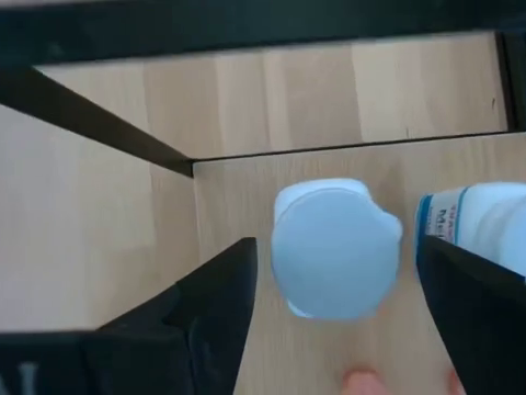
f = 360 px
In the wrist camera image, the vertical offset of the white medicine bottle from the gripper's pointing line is 0.4cm up.
